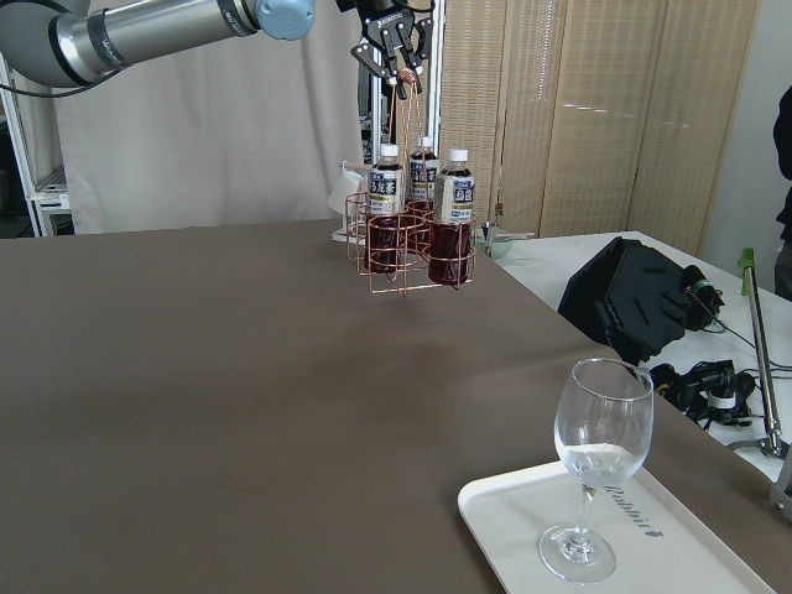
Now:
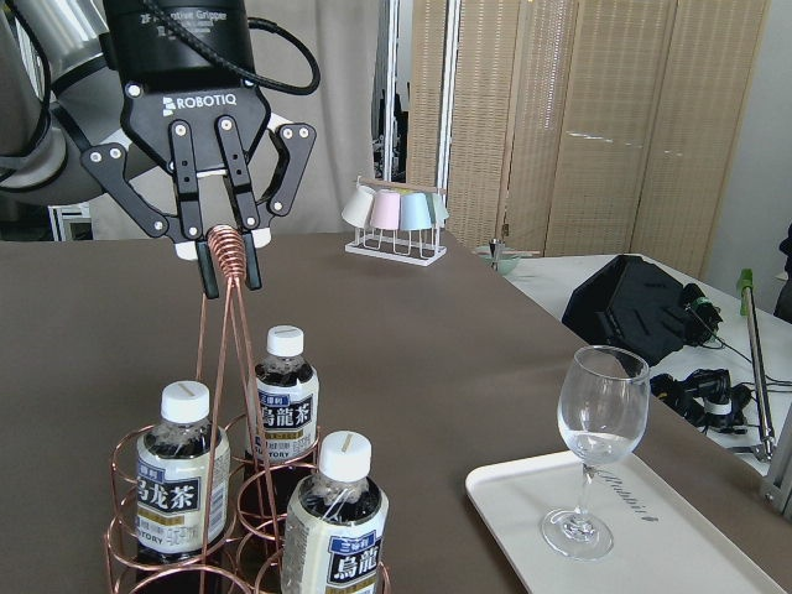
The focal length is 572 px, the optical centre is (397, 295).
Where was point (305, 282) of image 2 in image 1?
[290, 275]
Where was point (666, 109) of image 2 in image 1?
[663, 79]
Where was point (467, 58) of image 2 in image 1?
[455, 31]
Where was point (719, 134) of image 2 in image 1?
[717, 103]
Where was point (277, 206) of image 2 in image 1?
moved
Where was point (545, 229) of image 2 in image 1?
[539, 207]
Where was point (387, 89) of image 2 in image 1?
hidden
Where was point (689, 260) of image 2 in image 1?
[688, 234]
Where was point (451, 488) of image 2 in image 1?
[441, 504]
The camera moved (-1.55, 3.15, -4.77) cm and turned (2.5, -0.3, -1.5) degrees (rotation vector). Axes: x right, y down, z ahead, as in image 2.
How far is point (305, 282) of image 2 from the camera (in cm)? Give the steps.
Match in image 1: (290, 275)
Lens distortion: small
Without the rotation = (290, 275) rotated by (-2.5, 0.3, 1.5) degrees = (293, 297)
Disparity in y = 297 - 282 = 15 px
Pixels from centre = 297 - 295 = 2 px
Depth = (focal length * move down - pixels from centre * move ahead) / disparity = (572 * 3.15 - 2 * (-4.77)) / 15 = (1801.8 - (-9.54)) / 15 = 1811.34 / 15 = 120.8 cm
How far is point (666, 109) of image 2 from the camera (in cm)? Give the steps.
Match in image 1: (663, 79)
Lens distortion: small
Without the rotation = (663, 79) rotated by (-2.5, 0.3, 1.5) degrees = (668, 114)
Disparity in y = 114 - 109 = 5 px, too small to triangulate
Depth: about 233.8 cm
